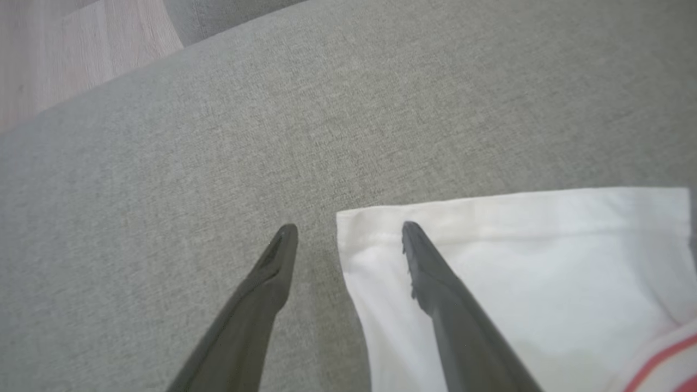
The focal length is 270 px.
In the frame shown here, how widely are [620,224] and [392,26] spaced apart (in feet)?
0.482

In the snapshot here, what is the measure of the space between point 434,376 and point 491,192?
77 millimetres

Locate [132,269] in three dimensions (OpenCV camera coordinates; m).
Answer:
(-0.102, 0.029, 0.123)

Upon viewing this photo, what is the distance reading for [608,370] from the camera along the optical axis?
0.091 meters

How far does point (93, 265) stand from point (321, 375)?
0.401 ft

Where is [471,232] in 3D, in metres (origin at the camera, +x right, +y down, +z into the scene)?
(0.052, 0.010, 0.111)

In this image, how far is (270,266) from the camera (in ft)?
0.273

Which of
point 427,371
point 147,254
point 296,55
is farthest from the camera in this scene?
point 296,55

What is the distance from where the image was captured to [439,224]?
0.372ft

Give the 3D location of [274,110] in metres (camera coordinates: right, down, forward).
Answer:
(-0.038, -0.051, 0.138)

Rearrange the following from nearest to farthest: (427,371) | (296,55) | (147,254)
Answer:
(427,371) < (147,254) < (296,55)

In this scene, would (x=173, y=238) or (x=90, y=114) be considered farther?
(x=90, y=114)

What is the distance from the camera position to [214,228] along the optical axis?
0.123 metres

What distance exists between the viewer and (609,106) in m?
0.120

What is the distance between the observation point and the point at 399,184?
0.392 ft

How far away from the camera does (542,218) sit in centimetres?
11.0

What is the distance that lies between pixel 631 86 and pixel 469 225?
4.35 inches

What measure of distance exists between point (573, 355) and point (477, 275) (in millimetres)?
43

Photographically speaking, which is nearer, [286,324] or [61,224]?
[286,324]

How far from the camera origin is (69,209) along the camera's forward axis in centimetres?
13.7

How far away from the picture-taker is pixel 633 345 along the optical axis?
0.092 metres

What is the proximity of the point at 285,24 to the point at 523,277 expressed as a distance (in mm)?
186
